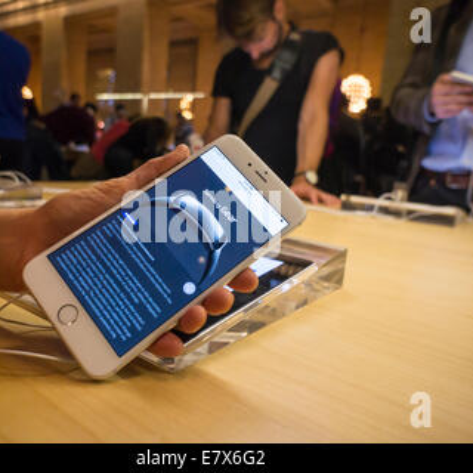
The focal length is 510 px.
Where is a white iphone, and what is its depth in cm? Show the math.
Position in the image: (160, 253)
Opposite edges: (56, 327), (272, 173)
Size in the image = √((272 − 56)² + (327 − 173)²) = 265 px
Actual size ≈ 14.1 cm
Depth = focal length × actual size / size in the image = 510 × 14.1 / 265 = 27.1 cm
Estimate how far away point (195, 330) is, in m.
0.257
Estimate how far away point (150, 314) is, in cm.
25.0
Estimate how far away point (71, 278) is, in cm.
26.4
